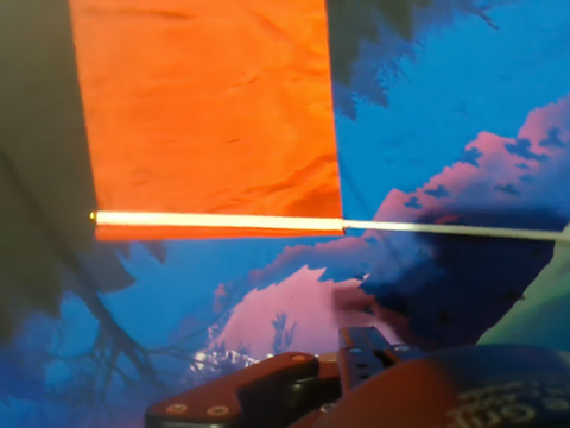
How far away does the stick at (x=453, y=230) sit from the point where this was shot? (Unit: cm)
Roughly 41.5 cm.
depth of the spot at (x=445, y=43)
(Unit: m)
Roughly 0.400 m.
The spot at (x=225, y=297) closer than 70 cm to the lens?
Yes.
